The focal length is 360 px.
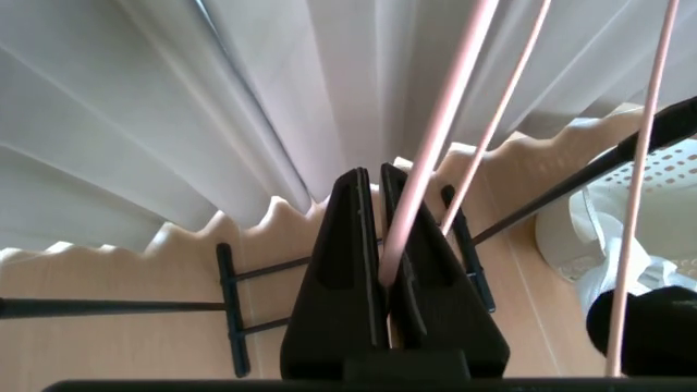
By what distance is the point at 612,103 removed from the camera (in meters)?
1.104

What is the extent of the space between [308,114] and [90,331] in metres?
1.044

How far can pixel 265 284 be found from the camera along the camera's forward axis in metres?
1.140

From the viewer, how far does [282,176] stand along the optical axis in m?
0.846

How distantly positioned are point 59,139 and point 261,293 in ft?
2.379

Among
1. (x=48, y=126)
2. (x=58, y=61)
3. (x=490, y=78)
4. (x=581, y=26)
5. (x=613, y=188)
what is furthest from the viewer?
(x=613, y=188)

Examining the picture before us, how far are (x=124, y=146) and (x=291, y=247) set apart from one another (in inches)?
25.26

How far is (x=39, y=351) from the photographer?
1113 millimetres

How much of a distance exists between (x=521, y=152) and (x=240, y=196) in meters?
0.940

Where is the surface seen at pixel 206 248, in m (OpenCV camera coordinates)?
(-0.466, 0.175, 1.185)

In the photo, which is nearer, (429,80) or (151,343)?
(429,80)

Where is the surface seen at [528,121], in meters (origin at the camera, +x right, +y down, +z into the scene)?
(0.557, -0.230, 1.087)

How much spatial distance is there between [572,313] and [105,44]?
1.273 meters

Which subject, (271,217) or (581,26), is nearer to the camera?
(581,26)

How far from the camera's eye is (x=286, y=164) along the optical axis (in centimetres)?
80.2

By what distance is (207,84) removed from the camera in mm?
525

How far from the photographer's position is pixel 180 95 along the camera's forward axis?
558 mm

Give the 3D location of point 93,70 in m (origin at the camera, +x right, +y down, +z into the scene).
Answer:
(-0.323, -0.161, 0.450)

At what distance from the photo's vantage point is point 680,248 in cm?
95.9

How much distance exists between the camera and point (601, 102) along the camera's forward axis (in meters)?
1.086

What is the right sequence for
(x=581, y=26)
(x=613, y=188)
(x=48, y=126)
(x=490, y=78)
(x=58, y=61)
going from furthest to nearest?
(x=613, y=188)
(x=490, y=78)
(x=581, y=26)
(x=48, y=126)
(x=58, y=61)

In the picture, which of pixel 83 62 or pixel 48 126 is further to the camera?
pixel 48 126

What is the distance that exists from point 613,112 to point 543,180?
33.0 centimetres
